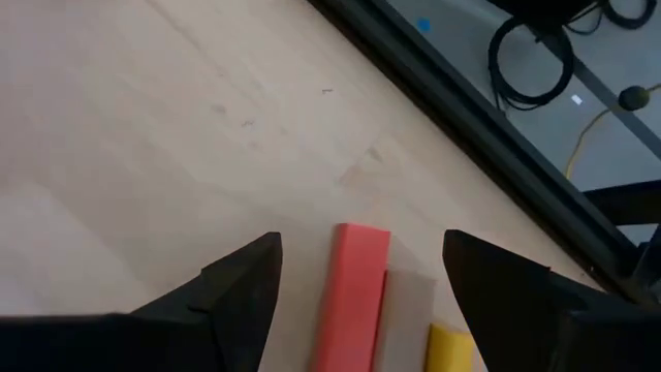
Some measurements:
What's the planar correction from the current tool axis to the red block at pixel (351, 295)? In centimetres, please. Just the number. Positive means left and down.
(0, 4)
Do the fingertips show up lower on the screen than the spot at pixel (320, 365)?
no
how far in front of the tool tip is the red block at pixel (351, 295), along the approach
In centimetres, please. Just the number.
3
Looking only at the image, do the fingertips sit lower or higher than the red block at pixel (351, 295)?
higher
